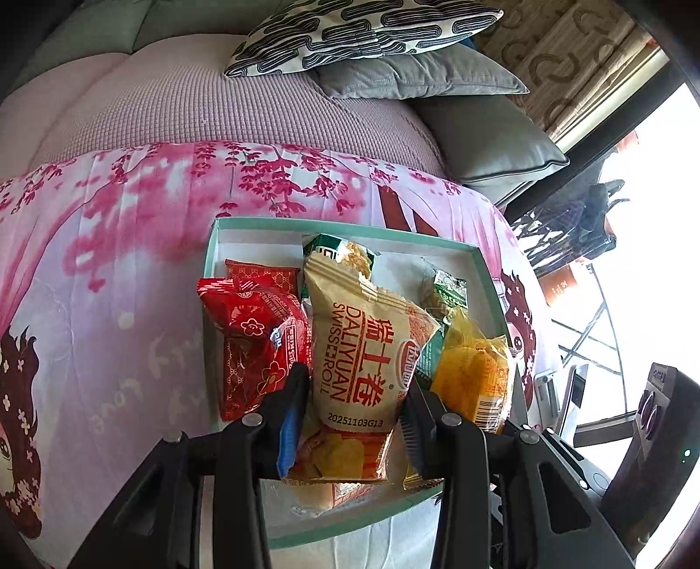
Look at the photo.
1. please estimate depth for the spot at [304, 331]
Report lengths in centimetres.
Close to 14.9 centimetres.
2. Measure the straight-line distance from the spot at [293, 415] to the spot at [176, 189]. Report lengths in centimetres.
About 22.8 centimetres apart.
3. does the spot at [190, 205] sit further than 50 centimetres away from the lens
nope
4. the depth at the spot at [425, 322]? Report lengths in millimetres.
Maybe 107 millimetres.
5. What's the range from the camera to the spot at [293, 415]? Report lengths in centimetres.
Its depth is about 8.4 centimetres.
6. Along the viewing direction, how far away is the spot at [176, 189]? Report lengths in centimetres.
I'd estimate 19.5 centimetres.
